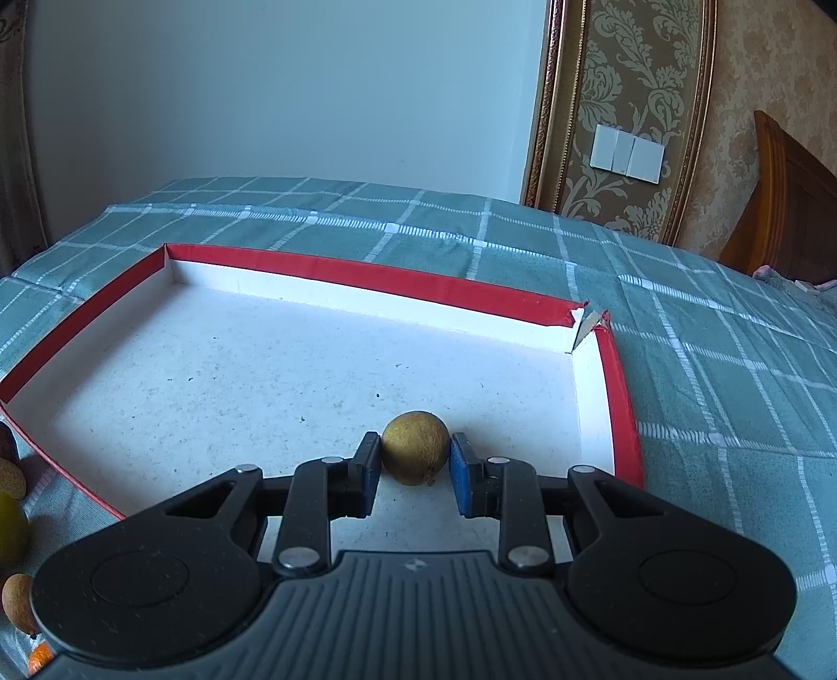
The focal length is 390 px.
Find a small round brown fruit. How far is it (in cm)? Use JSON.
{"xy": [414, 440], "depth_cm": 13.3}
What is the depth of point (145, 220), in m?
0.403
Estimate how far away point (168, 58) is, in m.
0.528
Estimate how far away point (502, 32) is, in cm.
55.7
